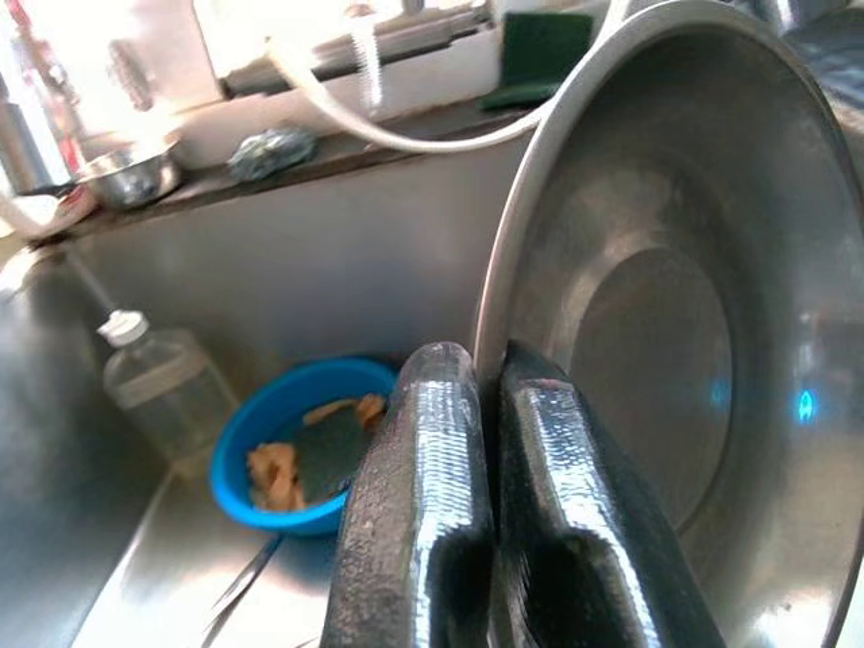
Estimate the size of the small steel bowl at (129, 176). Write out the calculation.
Physical size ≈ 6.3 cm
Edge pixels: (91, 189), (174, 162)
Apparent size = √((174 − 91)² + (189 − 162)²) = 87 px
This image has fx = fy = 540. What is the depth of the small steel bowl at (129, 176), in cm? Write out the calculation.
Depth = focal length × physical size ÷ apparent size = 540 × 6.3 ÷ 87 = 39.1 cm
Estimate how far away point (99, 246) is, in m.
0.422
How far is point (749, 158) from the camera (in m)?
0.164
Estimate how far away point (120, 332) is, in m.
0.403
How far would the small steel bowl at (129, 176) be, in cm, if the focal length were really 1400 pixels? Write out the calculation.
Depth = focal length × physical size ÷ apparent size = 1400 × 6.3 ÷ 87 = 101.4 cm
